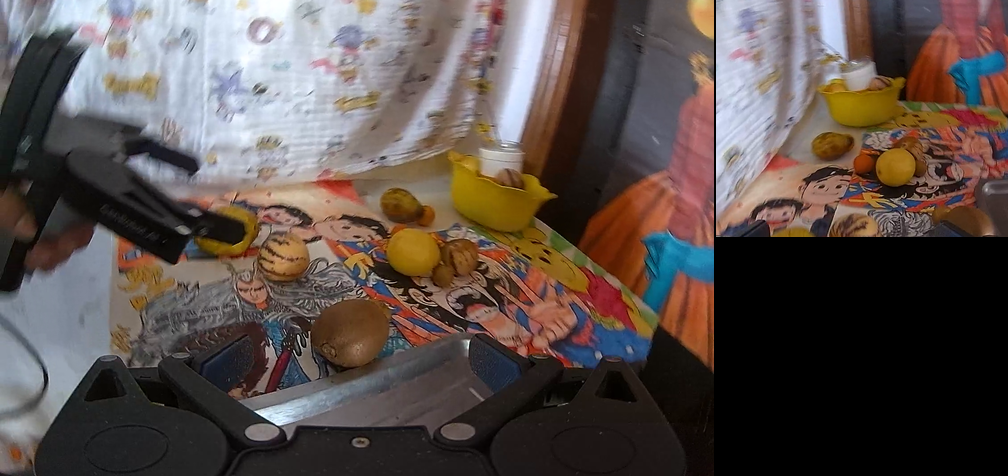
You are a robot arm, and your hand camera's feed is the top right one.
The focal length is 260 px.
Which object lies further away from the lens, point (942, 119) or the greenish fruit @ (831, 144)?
I'd go with point (942, 119).
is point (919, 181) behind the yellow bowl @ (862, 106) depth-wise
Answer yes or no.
No.
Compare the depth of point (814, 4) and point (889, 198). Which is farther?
Point (814, 4) is more distant.
